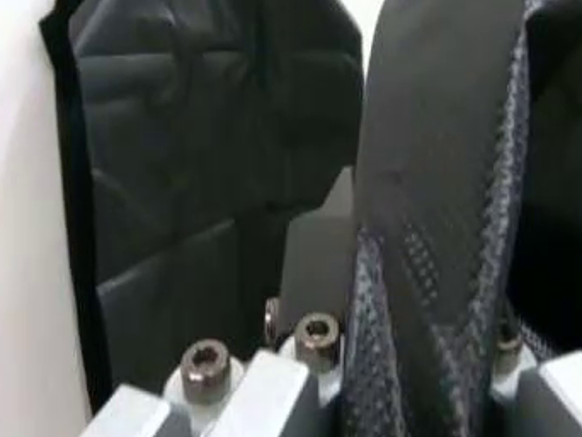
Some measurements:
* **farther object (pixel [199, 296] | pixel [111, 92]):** pixel [199, 296]
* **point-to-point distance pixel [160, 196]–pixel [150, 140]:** 0.04 metres
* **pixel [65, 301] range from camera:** 0.44 metres
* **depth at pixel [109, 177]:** 0.41 metres
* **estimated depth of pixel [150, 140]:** 0.44 metres
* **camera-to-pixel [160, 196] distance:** 0.46 metres
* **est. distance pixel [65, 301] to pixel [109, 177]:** 0.09 metres
